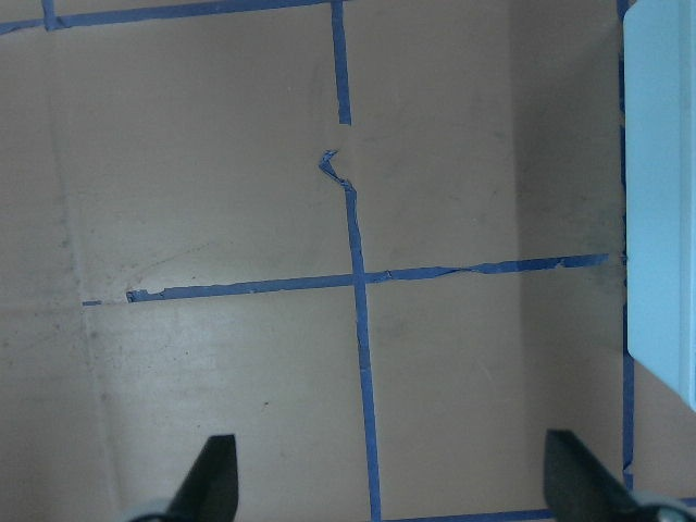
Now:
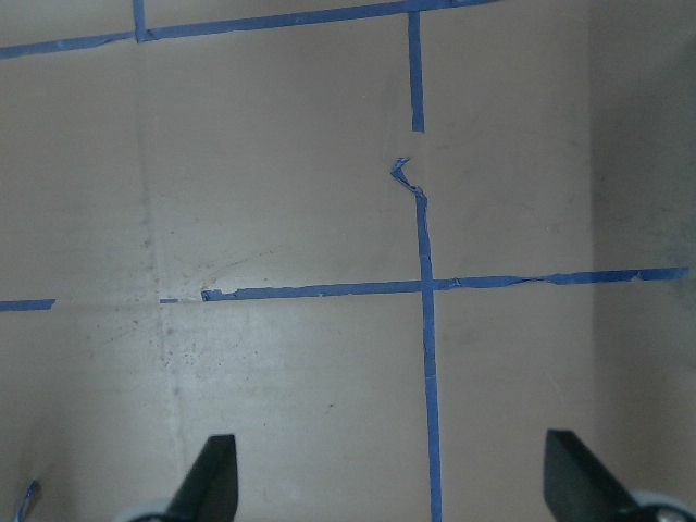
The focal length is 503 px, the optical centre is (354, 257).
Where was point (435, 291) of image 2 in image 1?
[367, 285]
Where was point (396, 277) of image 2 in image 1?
[328, 272]
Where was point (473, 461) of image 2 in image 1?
[410, 451]
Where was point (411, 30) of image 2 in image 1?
[335, 21]
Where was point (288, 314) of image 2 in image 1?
[219, 313]
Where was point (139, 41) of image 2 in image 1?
[49, 30]
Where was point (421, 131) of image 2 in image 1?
[348, 123]
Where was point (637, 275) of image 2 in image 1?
[560, 263]
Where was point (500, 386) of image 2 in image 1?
[434, 376]
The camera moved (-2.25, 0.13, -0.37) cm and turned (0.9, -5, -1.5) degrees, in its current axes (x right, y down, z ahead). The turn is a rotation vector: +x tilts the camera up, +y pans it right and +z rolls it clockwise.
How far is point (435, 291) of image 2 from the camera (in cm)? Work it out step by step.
Match in image 1: (367, 285)
Lens distortion: small
Corrected for the turn = (367, 285) rotated by (-0.9, 5, 1.5) degrees = (410, 294)
Disparity in x = 410 − 435 = -25 px
Pixels from centre = 410 − 354 = 56 px
Depth = (focal length × move right − pixels from centre × move ahead) ÷ disparity = (503 × (-2.25) − 56 × (-0.37)) ÷ (-25) = (-1131.75 − (-20.72)) ÷ (-25) = -1111.03 ÷ (-25) = 44.4 cm
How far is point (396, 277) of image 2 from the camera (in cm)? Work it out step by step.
Match in image 1: (328, 272)
Lens distortion: small
Corrected for the turn = (328, 272) rotated by (-0.9, 5, 1.5) degrees = (371, 280)
Disparity in x = 371 − 396 = -25 px
Pixels from centre = 371 − 354 = 17 px
Depth = (focal length × move right − pixels from centre × move ahead) ÷ disparity = (503 × (-2.25) − 17 × (-0.37)) ÷ (-25) = (-1131.75 − (-6.29)) ÷ (-25) = -1125.46 ÷ (-25) = 45.0 cm
